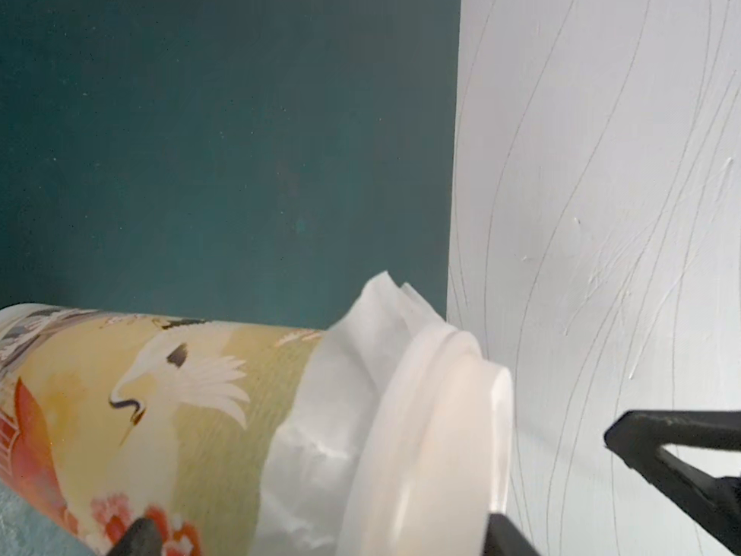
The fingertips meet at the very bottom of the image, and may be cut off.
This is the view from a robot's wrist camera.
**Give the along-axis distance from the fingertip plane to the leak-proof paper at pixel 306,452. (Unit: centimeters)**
Approx. 0.5 cm.

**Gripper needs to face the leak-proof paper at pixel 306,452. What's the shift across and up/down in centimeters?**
About 0.2 cm left and 1.9 cm up.

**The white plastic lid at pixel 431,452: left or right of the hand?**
For the white plastic lid at pixel 431,452, it's right.

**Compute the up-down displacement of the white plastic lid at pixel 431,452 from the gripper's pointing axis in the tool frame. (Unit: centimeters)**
Estimate: 2.0 cm up.

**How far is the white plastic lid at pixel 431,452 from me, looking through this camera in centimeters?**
Roughly 9.0 cm from the viewpoint.

